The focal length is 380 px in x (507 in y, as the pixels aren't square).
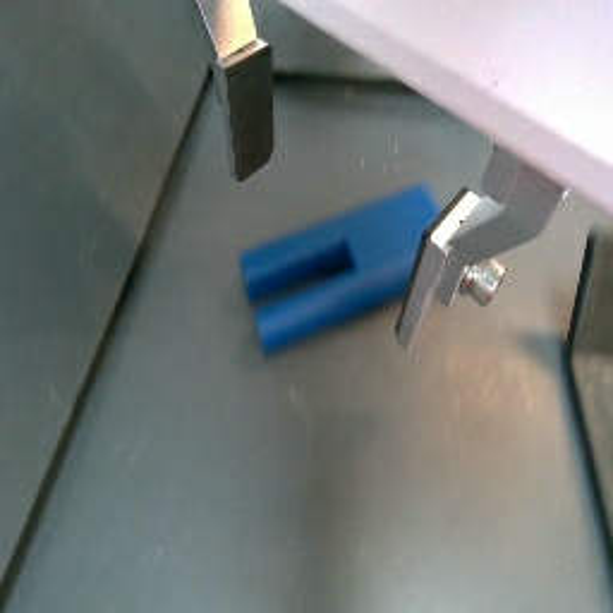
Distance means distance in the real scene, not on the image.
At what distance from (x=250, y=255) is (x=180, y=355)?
0.155ft

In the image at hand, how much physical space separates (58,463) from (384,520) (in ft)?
0.430

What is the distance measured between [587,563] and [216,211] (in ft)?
0.659

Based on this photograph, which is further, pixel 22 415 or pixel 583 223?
pixel 583 223

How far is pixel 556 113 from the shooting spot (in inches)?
2.29

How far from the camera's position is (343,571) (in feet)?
0.434

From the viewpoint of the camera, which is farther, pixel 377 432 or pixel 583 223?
pixel 583 223

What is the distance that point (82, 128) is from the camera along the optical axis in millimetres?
181

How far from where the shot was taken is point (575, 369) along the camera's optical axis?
0.156m

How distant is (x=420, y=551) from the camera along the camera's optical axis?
13.4cm

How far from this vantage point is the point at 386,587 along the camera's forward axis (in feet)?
0.425

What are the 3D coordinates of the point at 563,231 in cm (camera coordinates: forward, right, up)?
(19.9, 14.2, 3.1)

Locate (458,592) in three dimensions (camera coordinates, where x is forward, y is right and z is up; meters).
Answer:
(0.129, 0.055, -0.074)

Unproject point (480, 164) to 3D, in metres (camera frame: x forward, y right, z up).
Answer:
(0.224, 0.109, 0.065)

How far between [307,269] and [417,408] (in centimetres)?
6.9

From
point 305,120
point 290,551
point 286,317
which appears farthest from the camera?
point 305,120

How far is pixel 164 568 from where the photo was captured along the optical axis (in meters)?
0.134

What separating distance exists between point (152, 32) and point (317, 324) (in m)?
0.176

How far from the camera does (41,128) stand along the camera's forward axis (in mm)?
167

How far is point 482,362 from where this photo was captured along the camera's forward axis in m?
0.166

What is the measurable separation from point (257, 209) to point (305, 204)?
0.027 m

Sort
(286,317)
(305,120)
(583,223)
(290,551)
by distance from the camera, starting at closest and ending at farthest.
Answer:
1. (290,551)
2. (286,317)
3. (583,223)
4. (305,120)

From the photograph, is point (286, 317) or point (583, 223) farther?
point (583, 223)
